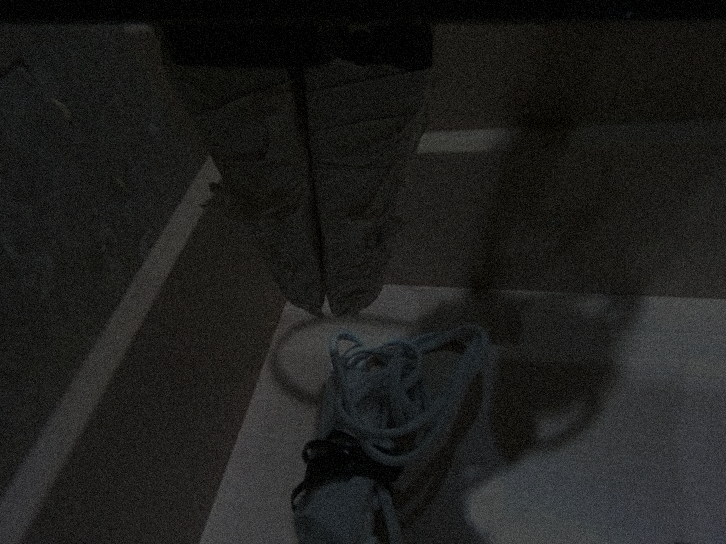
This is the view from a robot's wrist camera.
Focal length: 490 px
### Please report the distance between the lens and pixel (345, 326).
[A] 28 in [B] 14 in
B

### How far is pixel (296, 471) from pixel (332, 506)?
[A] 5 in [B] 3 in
B

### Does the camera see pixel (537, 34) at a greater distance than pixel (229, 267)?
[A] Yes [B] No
B

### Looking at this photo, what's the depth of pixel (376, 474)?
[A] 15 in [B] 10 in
B

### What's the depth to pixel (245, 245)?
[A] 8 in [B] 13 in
B

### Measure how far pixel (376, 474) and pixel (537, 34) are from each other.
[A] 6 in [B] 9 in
B

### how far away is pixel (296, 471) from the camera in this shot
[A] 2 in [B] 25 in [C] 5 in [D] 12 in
D

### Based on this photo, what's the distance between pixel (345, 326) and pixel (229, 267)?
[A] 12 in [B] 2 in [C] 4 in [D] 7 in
C

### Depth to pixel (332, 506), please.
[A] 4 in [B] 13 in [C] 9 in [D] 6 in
C

